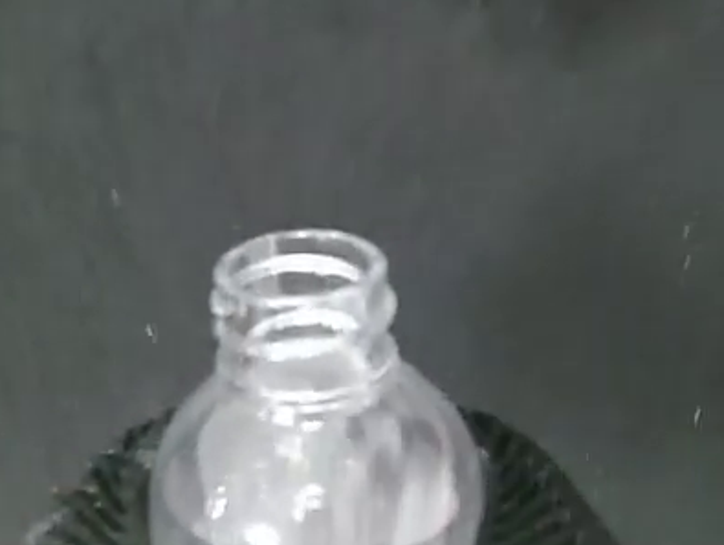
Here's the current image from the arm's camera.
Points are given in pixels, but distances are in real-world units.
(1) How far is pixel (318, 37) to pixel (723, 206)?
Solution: about 99 mm
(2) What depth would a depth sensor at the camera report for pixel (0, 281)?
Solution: about 190 mm
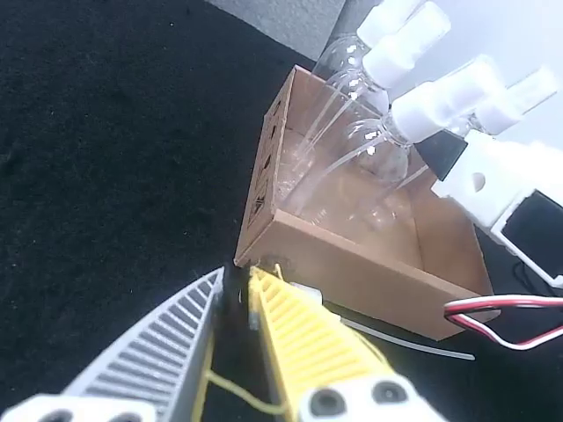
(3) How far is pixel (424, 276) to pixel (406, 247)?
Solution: about 98 mm
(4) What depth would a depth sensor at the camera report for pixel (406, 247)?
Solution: about 321 mm
